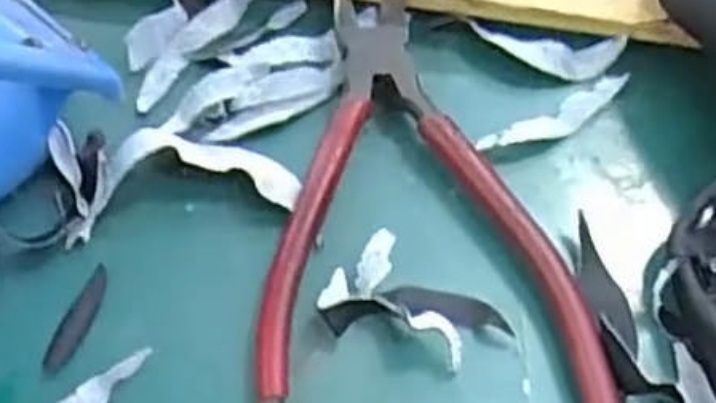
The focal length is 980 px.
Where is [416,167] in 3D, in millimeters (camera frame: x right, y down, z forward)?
(18, -11, 308)

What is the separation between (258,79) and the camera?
0.31m

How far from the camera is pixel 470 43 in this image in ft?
1.09

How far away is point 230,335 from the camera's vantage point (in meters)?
0.28

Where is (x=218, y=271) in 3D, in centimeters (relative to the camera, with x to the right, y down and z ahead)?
(-4.1, 2.0, 28.5)

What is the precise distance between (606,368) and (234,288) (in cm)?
10.6

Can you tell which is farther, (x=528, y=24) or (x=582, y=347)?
(x=528, y=24)

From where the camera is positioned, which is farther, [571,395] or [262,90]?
[262,90]

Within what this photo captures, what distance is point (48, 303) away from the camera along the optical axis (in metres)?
0.28

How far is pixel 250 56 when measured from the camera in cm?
31.9

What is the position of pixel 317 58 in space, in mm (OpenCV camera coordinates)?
(-13, -47, 319)

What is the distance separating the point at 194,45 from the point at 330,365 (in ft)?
0.39

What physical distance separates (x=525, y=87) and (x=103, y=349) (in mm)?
156

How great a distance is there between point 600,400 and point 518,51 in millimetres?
119

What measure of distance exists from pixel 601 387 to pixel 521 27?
12.3cm

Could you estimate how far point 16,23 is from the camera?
0.27m

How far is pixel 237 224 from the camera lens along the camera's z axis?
11.44 inches

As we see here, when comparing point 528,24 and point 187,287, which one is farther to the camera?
point 528,24

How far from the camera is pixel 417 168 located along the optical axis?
30.7cm

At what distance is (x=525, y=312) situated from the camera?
0.28 m

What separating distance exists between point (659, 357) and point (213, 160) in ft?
0.46
